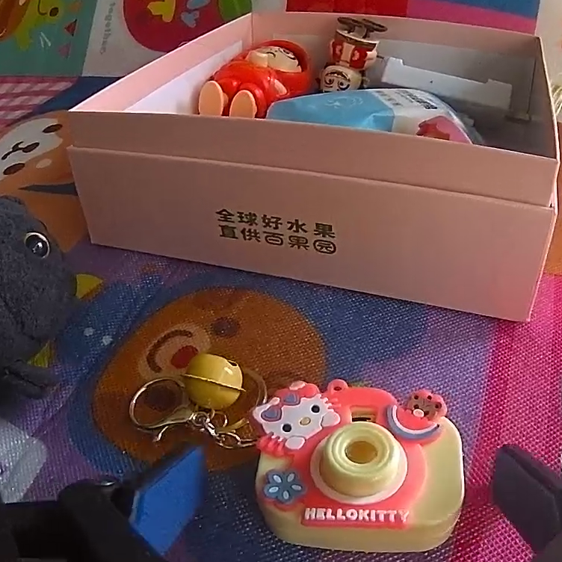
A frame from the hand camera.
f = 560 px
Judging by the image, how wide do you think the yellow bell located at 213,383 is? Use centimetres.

1.9 centimetres

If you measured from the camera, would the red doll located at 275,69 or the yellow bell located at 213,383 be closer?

the yellow bell

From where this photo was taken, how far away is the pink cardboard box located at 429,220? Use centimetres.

18.7 centimetres

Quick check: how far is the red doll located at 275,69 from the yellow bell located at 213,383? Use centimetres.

22.2 centimetres

